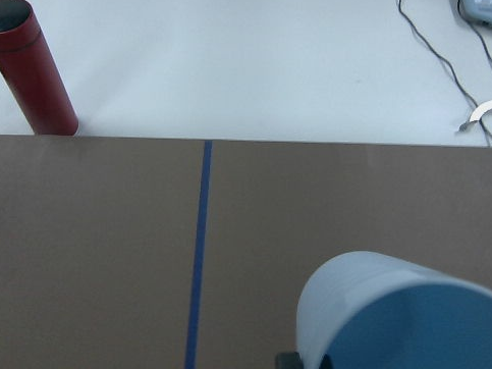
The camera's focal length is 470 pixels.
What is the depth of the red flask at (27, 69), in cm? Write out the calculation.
True size ≈ 6.1 cm
Edges: (5, 81), (52, 57)
Apparent size = √((52 - 5)² + (81 - 57)²) = 53 px
Depth = focal length × true size / apparent size = 470 × 6.1 / 53 = 54.1 cm
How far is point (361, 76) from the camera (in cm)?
80.9
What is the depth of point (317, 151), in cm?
59.7
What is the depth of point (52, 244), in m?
0.510
